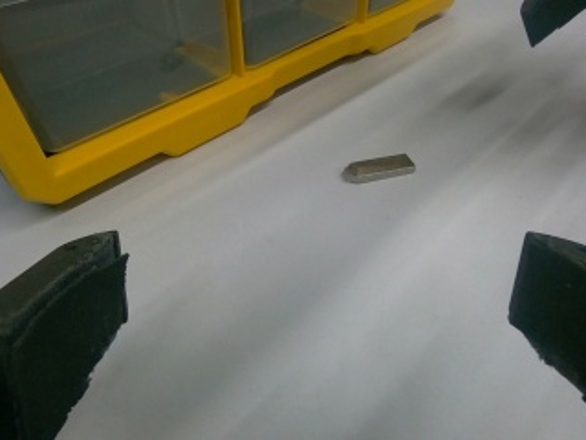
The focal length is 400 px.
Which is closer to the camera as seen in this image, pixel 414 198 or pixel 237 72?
pixel 414 198

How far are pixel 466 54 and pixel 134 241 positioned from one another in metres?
0.300

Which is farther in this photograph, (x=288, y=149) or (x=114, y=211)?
(x=288, y=149)

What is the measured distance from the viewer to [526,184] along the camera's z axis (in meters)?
0.217

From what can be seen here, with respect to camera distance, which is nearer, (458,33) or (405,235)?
(405,235)

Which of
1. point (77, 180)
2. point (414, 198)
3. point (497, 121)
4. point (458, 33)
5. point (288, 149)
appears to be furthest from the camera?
point (458, 33)

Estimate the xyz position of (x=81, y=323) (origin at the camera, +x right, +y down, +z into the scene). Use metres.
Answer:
(-0.040, 0.020, 0.074)

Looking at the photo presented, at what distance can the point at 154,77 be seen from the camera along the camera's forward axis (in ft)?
0.666

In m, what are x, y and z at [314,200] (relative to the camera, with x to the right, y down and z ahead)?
(0.011, -0.010, 0.207)

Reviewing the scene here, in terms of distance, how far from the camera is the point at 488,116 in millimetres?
265

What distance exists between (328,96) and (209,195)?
0.406 ft

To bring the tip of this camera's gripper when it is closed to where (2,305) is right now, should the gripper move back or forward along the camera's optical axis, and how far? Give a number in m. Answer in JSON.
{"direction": "back", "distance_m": 0.052}

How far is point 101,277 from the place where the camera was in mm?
81

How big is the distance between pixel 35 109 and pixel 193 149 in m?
0.085

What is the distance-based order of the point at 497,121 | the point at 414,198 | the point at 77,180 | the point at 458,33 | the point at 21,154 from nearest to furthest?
the point at 21,154
the point at 77,180
the point at 414,198
the point at 497,121
the point at 458,33

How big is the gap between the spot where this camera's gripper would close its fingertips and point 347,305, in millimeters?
59

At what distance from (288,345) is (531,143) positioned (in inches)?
7.75

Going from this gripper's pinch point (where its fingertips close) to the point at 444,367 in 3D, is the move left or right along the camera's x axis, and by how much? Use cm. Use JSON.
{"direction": "right", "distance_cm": 4.9}

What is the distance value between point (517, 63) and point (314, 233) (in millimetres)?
248

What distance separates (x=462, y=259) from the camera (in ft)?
0.595

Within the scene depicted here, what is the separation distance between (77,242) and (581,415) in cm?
16.4

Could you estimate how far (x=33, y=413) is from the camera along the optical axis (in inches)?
2.42

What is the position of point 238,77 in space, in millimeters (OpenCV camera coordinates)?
(-33, -86, 239)

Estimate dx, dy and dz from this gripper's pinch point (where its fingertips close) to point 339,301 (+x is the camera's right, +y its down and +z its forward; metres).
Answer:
(0.013, 0.026, 0.051)

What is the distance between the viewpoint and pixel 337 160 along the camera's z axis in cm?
23.0

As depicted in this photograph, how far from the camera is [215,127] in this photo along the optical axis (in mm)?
234

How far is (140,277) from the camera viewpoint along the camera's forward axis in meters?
0.171
